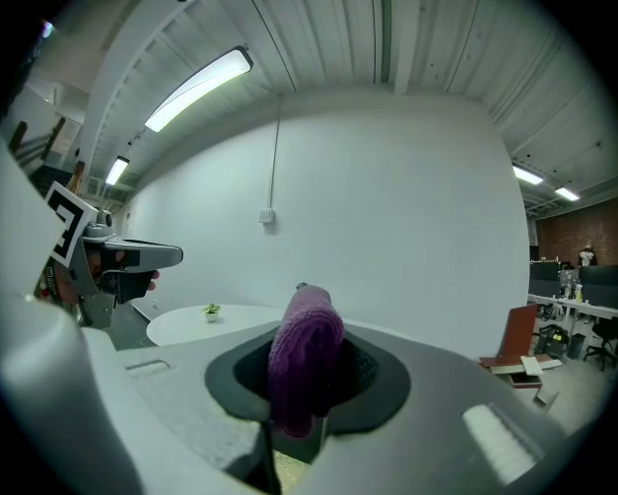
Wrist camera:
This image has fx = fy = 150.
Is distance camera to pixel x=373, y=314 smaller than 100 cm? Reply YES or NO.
YES
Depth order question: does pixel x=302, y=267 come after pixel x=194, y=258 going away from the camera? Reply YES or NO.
NO
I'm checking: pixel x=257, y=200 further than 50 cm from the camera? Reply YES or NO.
YES
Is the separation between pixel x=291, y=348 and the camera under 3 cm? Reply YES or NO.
NO
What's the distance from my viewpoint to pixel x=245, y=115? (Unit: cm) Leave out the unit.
108.1
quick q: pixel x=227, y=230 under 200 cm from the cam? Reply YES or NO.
YES
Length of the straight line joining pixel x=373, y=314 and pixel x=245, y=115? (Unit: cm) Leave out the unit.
190.4
